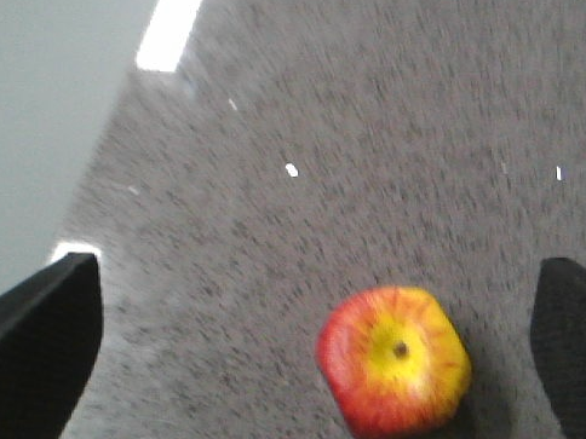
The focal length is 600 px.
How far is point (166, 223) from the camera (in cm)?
36.8
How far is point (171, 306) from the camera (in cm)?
34.0
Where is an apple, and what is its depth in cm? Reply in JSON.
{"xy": [392, 360], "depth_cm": 26.4}
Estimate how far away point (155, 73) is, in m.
0.433
